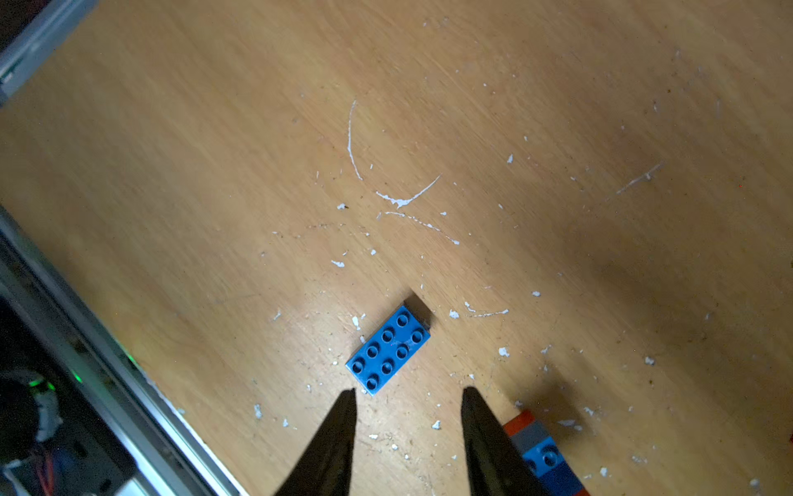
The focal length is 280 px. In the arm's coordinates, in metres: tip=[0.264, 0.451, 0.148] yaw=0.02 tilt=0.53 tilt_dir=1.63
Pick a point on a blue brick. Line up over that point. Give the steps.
Blue brick: pixel (395, 343)
Going straight down, the gripper lands at: (406, 327)
Offset right in the image ≈ -0.009 m
Offset up in the image ≈ -0.012 m
Image right, in the arm's axes = (cos(yaw), sin(yaw)) = (cos(0.02), sin(0.02)) = (1.000, 0.020)
Image up, in the arm's axes = (-sin(yaw), cos(yaw)) = (-0.020, 1.000)
Move = offset right × image right + offset up × image up = -0.009 × (1.000, 0.020) + (-0.012) × (-0.020, 1.000) = (-0.009, -0.012) m
Target = tip + move = (0.264, 0.451) + (-0.009, -0.012) = (0.255, 0.439) m
Distance to move = √((-0.009)² + (-0.012)²) = 0.015 m
Lined up to begin with (within 0.02 m)? 0.015 < 0.02, so yes
